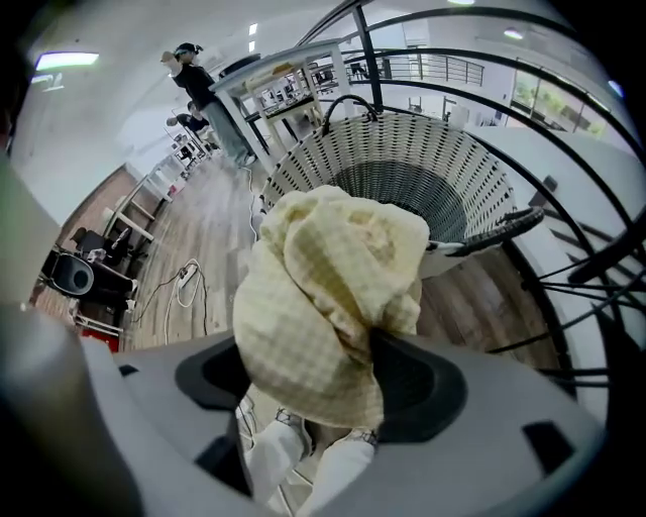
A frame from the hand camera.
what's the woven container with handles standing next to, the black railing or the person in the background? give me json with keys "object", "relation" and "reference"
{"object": "woven container with handles", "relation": "next to", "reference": "black railing"}
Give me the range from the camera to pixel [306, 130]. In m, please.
Roughly 1.498 m from the viewpoint.
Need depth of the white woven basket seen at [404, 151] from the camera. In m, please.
Roughly 0.316 m from the viewpoint.
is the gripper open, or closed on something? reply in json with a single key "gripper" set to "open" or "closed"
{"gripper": "closed"}
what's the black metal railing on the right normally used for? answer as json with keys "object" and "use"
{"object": "black metal railing", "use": "keeping people from falling over an edge and giving them something to hold"}
